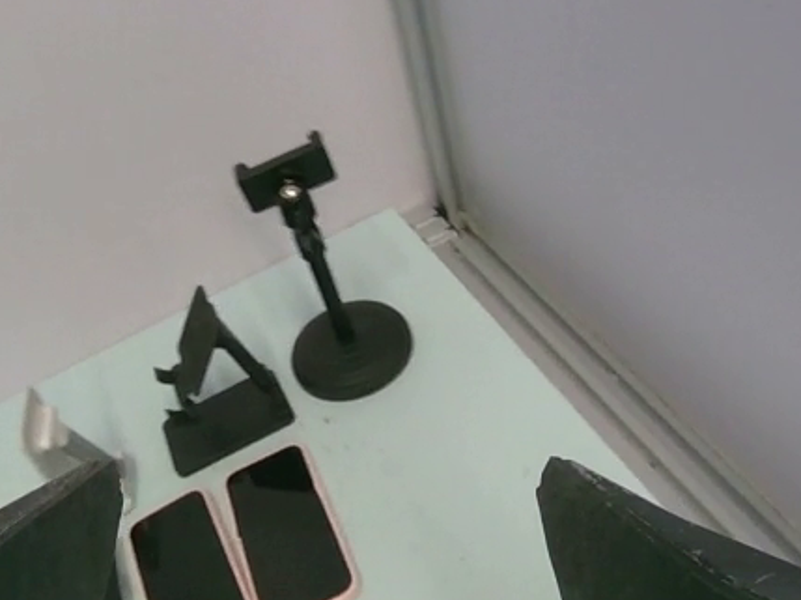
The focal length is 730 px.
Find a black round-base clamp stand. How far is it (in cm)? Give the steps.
Location: (351, 350)
Opposite edges: (269, 161), (370, 392)
Size in the image = √((370 − 269)² + (392 − 161)²) = 252 px
Physical size ≈ 20.5 cm
Distance = focal length × physical size / size in the image = 730 × 20.5 / 252 = 59.4 cm
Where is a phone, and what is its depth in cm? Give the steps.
Location: (290, 537)
Opposite edges: (246, 557), (333, 518)
Size in the image = √((333 − 246)² + (557 − 518)²) = 95 px
Physical size ≈ 7.1 cm
Distance = focal length × physical size / size in the image = 730 × 7.1 / 95 = 54.6 cm
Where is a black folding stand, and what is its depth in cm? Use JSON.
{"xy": [210, 427], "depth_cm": 64.9}
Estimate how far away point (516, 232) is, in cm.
69.8
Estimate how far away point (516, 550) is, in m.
0.49
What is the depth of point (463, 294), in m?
0.67
